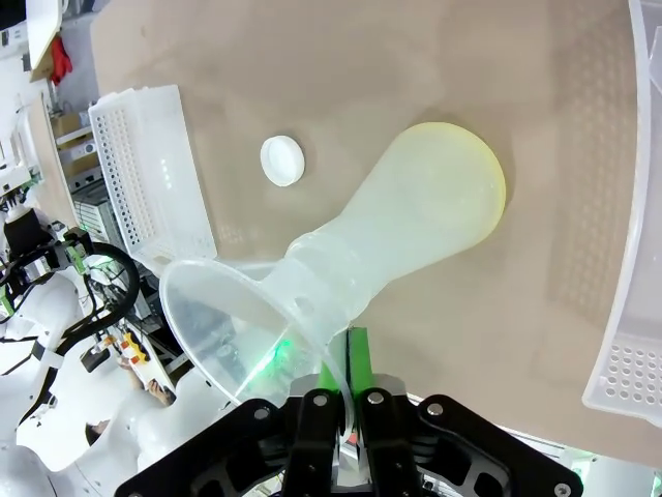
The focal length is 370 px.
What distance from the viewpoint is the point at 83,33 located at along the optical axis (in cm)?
234.1

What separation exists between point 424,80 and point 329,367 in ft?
0.784

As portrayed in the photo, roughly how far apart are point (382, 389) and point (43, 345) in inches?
24.63

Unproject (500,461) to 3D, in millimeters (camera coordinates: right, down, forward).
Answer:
(41, 51, 76)

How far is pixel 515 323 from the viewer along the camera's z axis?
1.012 ft

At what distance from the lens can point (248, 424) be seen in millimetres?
94

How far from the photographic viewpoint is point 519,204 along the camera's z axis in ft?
0.861

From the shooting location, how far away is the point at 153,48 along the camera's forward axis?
0.444m

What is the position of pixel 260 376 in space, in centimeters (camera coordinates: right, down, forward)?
(-3.3, 5.5, 16.1)

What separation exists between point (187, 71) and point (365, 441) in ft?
1.597

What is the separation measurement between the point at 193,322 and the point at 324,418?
0.088 meters

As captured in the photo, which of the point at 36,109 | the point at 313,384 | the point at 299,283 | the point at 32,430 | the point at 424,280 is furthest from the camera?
the point at 32,430

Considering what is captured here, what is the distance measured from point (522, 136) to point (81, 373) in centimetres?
431.7

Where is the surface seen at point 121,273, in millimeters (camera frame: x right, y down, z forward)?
(-1019, 93, 1594)

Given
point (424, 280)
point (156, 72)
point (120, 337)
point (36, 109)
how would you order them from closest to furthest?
point (424, 280)
point (156, 72)
point (36, 109)
point (120, 337)

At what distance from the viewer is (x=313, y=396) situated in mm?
104

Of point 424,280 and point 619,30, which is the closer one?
point 619,30

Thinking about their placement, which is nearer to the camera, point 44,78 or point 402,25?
point 402,25

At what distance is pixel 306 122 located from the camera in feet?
1.153

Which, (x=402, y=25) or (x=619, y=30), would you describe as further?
(x=402, y=25)

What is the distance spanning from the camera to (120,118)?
0.546 m

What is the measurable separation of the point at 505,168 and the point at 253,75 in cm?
27.1

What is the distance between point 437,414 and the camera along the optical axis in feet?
0.310
